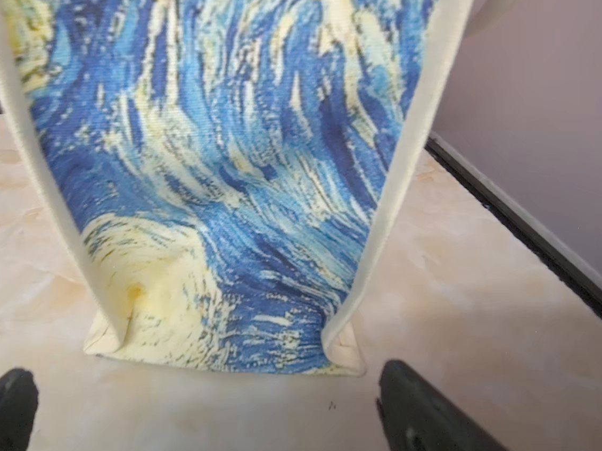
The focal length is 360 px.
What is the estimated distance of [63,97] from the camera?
9.9cm

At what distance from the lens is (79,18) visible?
3.47 inches

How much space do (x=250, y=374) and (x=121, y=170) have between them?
128 mm

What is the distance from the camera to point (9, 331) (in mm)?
188

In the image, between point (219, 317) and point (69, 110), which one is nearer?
point (69, 110)

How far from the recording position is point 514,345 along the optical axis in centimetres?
26.0

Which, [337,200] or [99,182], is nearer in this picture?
[99,182]

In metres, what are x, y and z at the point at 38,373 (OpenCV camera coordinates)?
(-0.144, 0.077, 0.177)

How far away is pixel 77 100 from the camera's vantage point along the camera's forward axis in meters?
0.102

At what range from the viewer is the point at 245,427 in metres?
0.185

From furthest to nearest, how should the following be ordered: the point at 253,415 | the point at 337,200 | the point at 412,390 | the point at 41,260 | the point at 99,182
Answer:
the point at 41,260
the point at 253,415
the point at 337,200
the point at 99,182
the point at 412,390

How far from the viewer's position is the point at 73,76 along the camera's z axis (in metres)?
0.097

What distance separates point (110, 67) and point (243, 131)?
0.049m

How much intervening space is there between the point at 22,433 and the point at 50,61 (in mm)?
97

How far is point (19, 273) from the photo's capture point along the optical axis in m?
0.216

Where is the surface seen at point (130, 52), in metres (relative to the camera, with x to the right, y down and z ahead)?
(-0.053, -0.051, 0.099)

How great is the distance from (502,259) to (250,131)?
0.248 meters

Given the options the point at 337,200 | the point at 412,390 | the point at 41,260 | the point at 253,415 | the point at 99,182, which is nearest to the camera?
the point at 412,390

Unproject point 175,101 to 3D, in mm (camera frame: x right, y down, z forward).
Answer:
(-42, -39, 112)

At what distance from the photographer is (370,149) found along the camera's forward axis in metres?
0.140

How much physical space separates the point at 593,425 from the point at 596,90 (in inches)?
9.07

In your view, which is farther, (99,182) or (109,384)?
(109,384)
